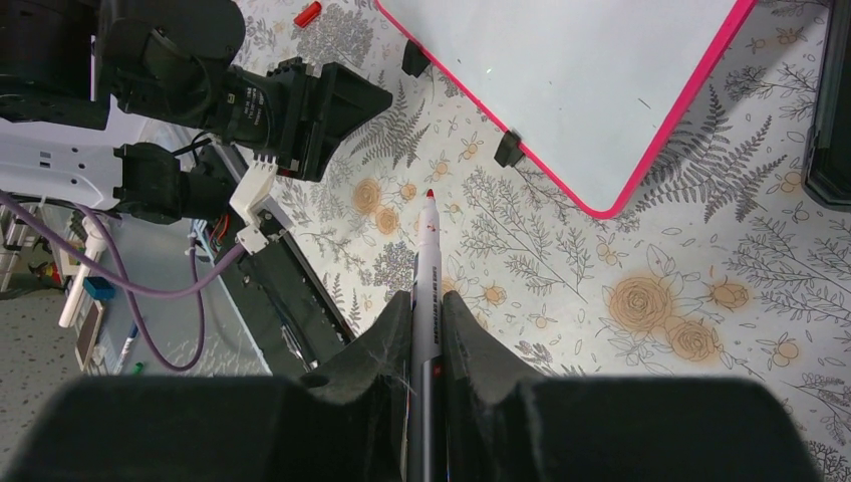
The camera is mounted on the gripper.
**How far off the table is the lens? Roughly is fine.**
It's 35 cm up.

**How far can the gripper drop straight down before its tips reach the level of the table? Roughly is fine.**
I'd estimate 23 cm.

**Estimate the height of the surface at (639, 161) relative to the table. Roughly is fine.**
It's 8 cm up.

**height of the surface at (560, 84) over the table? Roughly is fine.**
It's 8 cm up.

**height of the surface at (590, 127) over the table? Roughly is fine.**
Its height is 7 cm.

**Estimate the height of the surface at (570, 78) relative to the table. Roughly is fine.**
It's 9 cm up.

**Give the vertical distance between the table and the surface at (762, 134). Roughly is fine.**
It's 0 cm up.

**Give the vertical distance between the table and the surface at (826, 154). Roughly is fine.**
Its height is 4 cm.

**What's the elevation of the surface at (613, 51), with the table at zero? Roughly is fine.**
It's 11 cm up.

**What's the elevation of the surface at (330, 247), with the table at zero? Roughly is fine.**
It's 0 cm up.

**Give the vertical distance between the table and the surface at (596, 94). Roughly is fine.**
Its height is 9 cm.

